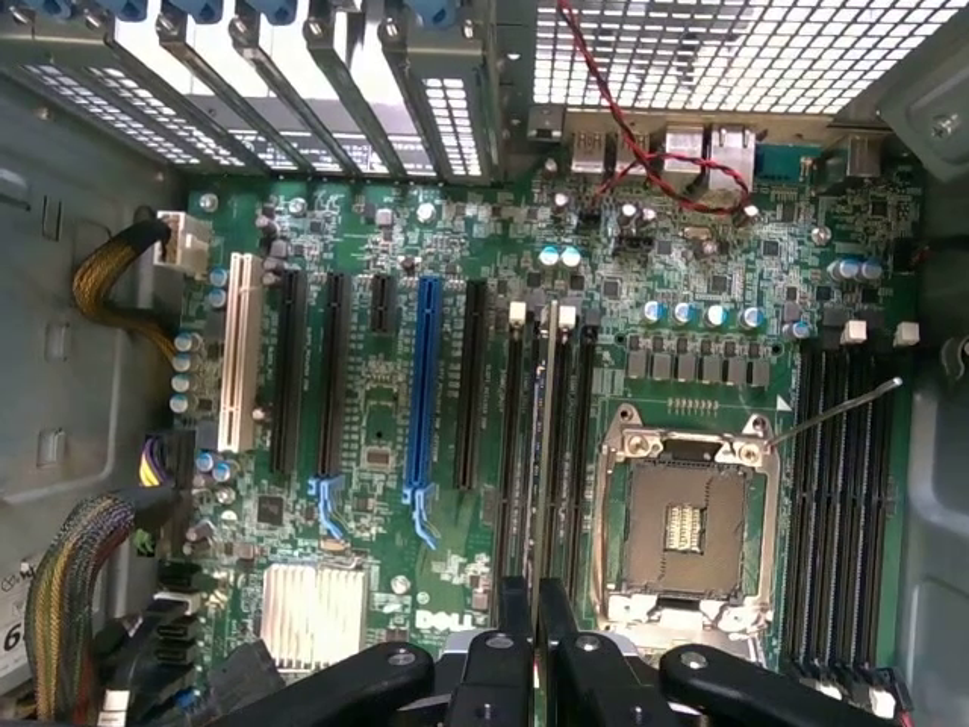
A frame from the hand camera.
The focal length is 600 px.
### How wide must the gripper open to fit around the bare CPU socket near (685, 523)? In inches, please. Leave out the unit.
1.9

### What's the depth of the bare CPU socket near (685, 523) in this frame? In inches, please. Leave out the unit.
10.1

